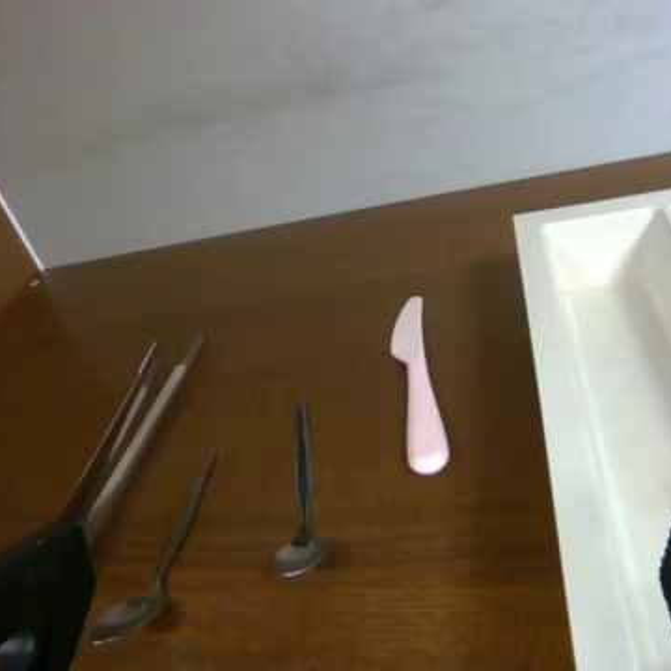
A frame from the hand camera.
Numbering them 1 and 2 from the left in this photo, which gets number 1, the pale plastic knife located at (427,450) or the large metal spoon located at (142,608)?

The large metal spoon.

From the camera's spot, on which side of the large metal spoon located at (142,608) should I tell someone to look for the pale plastic knife located at (427,450), right or left?

Right.

Suppose the image is mirrored top-to-bottom; is the large metal spoon located at (142,608) then positioned lower in it than the pale plastic knife located at (427,450)?

No.

